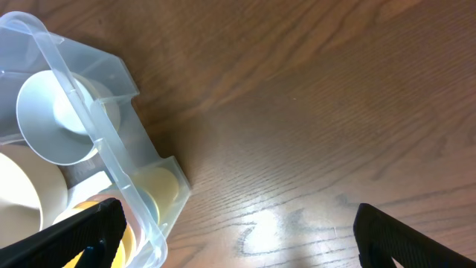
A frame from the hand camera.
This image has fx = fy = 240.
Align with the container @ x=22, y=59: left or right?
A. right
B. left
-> B
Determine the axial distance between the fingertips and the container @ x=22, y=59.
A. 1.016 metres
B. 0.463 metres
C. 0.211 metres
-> C
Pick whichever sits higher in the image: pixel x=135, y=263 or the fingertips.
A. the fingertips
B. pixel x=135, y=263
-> A
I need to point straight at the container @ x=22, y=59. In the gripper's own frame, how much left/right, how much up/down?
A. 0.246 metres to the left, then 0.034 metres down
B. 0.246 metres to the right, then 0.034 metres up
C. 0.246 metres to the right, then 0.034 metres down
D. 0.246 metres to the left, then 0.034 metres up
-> D
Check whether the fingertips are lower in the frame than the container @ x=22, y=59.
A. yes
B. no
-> A
